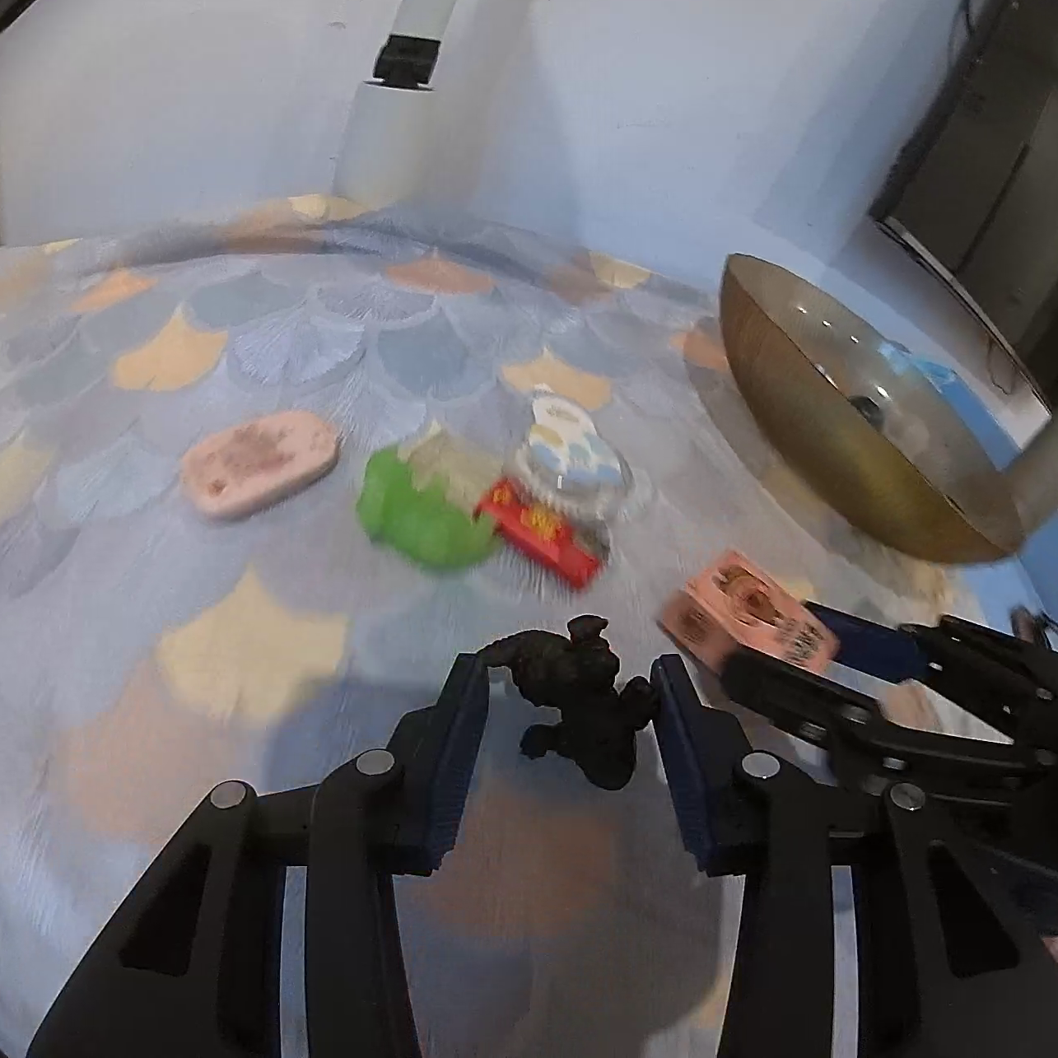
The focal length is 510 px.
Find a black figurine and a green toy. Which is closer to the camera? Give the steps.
Black figurine: pixel (559, 673), depth ~ 10.8 cm
Green toy: pixel (421, 524), depth ~ 14.6 cm
Depths: 10.8 < 14.6
Answer: black figurine
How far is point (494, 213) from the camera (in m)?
0.318
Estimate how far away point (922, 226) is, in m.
0.276
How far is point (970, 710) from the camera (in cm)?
12.7
